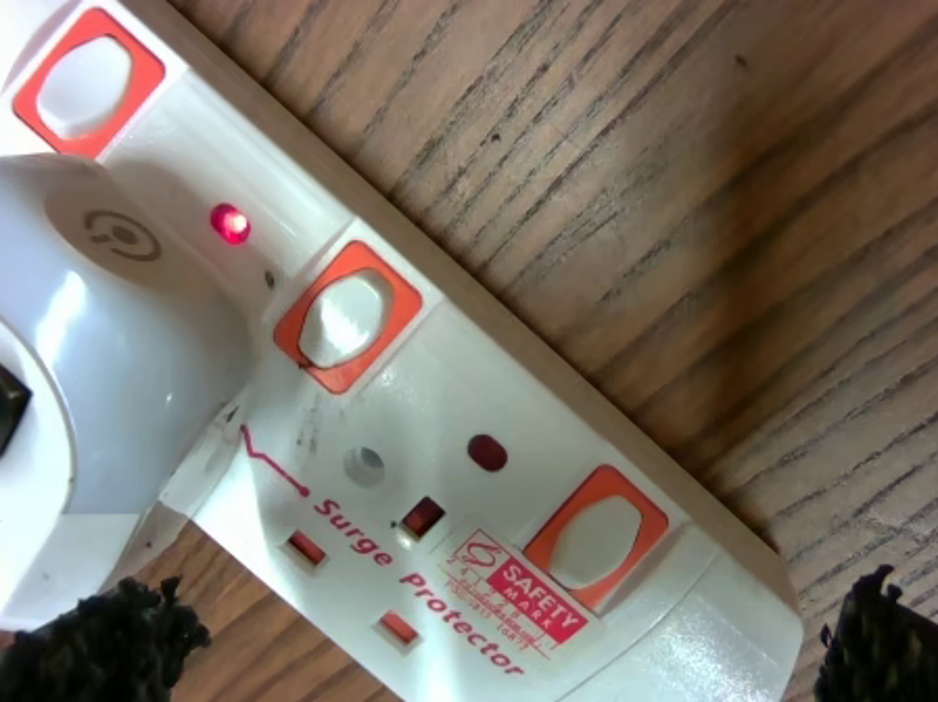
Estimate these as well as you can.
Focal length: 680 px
> Please estimate how far the surge protector seen at [535, 471] lies ahead of the gripper tips along its pointing axis.
0.9 in
> Gripper-to-surge protector seen at [535, 471] alignment offset, please.
right 0.2 in; up 0.4 in
> How far does the charger adapter seen at [55, 377] sit to either side of the jaws?
left 2.1 in
